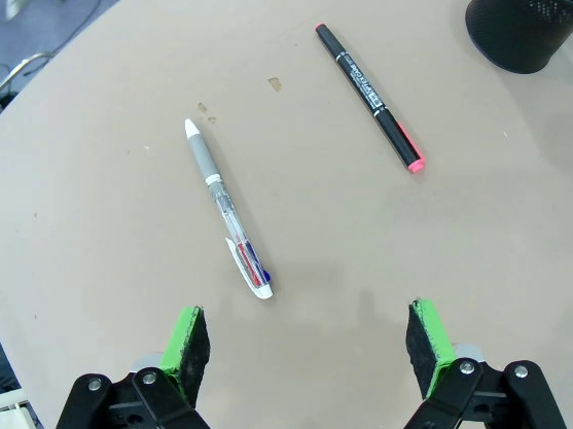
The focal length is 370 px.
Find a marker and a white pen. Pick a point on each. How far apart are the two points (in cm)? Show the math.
Marker: pixel (370, 98), depth ≈ 24.7 cm
White pen: pixel (227, 211), depth ≈ 25.3 cm
Offset in the image plane ≈ 12.6 cm
Depth offset = 25.3 − 24.7 = 0.6 cm
Straight-line distance = √(offset in the image plane² + depth offset²) = √(12.6² + 0.6²) = 12.6 cm
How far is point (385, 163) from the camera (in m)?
0.248
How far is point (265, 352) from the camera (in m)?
0.245
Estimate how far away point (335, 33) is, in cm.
26.4
